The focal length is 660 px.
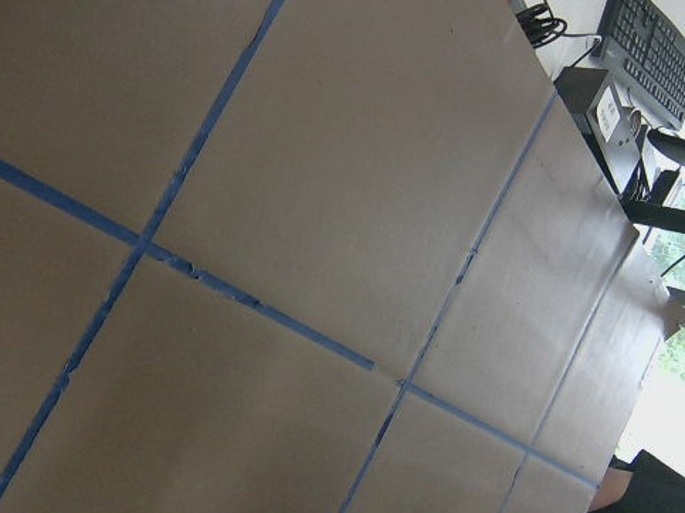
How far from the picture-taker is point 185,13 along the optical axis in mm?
434

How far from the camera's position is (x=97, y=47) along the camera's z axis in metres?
0.40

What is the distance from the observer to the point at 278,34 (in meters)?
0.49

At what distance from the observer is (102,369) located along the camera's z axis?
0.46 meters

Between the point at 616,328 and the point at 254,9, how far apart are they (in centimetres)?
93.6

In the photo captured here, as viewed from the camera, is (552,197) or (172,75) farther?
(552,197)

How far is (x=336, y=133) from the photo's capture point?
56.5 centimetres

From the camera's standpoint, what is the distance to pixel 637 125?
1.14 meters

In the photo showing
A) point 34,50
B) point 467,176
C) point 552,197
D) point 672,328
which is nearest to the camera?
point 34,50

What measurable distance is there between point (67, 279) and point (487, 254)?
51.6cm

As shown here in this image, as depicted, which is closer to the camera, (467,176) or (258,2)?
(258,2)

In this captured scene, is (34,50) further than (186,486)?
No

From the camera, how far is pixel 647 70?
118.7cm

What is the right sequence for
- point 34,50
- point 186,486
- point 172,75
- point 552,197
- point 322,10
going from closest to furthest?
point 34,50
point 172,75
point 322,10
point 186,486
point 552,197

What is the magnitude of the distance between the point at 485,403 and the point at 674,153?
0.46m

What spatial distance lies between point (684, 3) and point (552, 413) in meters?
0.81

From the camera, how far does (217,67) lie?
46.3 centimetres

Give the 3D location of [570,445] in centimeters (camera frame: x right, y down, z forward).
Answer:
(39.4, 32.8, 117.7)

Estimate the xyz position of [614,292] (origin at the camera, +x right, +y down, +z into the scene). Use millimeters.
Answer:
(450, 60, 1126)

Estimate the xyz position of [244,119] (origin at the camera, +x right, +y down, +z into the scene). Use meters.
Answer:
(-0.074, -0.103, 0.493)

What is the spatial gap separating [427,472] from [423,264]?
0.29 meters

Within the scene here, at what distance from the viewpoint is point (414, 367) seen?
0.75 meters

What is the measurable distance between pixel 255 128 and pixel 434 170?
0.24 meters
